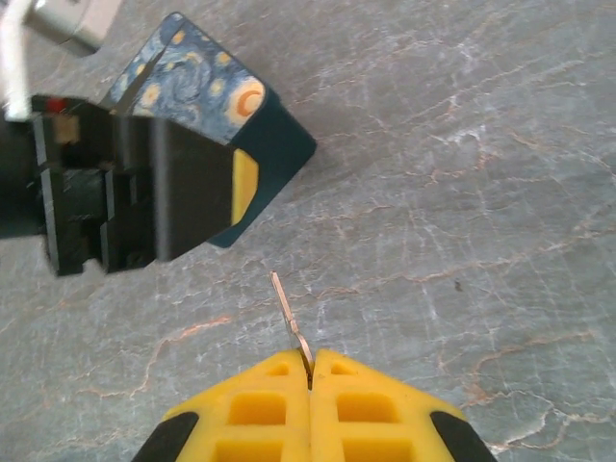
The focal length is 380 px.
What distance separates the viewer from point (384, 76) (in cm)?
30.0

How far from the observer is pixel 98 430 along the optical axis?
0.336 metres

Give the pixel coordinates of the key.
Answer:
(289, 311)

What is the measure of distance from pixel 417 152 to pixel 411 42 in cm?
9.7

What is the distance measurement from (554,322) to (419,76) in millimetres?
193

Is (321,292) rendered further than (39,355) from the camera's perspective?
No

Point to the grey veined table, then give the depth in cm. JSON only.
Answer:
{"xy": [463, 192], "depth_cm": 24.6}

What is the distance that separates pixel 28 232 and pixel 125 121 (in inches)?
2.50

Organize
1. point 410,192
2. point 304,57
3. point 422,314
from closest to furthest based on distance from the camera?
point 422,314, point 410,192, point 304,57

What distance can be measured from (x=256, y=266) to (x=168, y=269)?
0.100 metres

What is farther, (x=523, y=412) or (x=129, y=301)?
(x=129, y=301)

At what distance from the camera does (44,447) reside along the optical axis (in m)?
0.362

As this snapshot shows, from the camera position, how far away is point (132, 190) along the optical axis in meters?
0.148

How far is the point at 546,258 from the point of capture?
21.4 cm

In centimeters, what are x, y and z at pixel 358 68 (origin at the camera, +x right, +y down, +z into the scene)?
(3.9, -13.3, 31.4)

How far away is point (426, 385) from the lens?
224mm

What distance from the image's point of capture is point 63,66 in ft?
1.917

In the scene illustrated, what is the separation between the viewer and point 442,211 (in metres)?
0.249

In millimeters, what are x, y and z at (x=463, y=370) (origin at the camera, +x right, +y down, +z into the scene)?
(88, 83, 217)
